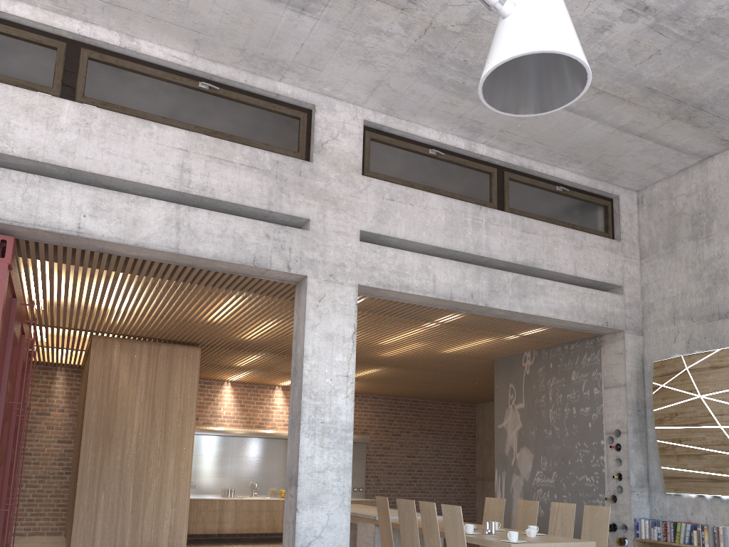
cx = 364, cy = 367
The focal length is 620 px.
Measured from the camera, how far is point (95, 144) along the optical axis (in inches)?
203

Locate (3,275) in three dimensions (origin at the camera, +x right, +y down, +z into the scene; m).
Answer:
(-2.79, -0.71, 4.82)

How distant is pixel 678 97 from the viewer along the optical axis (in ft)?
19.9

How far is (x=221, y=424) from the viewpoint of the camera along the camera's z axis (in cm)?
1319

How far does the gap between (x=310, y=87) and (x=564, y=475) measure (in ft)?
18.6

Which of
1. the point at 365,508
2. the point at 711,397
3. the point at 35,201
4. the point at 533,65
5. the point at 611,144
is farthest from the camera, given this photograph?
the point at 365,508

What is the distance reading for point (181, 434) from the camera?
8.94 metres

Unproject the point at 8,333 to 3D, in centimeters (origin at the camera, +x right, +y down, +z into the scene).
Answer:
(-326, -31, 572)

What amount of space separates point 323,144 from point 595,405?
4.62 meters

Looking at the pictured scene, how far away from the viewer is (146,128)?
537 cm

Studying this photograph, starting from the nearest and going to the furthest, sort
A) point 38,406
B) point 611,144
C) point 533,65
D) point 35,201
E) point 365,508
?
1. point 533,65
2. point 35,201
3. point 611,144
4. point 365,508
5. point 38,406

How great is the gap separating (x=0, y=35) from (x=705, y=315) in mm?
7354

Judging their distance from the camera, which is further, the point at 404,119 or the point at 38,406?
the point at 38,406

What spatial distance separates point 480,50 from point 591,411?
14.9 feet

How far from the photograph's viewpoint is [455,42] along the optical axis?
537 cm

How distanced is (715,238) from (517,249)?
7.26 feet

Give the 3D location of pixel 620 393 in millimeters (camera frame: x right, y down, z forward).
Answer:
(3101, 314, 7563)

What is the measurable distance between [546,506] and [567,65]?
702 centimetres

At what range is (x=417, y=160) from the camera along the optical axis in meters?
6.72

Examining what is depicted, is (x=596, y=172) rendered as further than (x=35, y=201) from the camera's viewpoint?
Yes

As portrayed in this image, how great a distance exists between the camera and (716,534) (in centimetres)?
633

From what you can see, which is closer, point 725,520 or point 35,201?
point 35,201

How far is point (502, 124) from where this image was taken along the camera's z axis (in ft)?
21.7
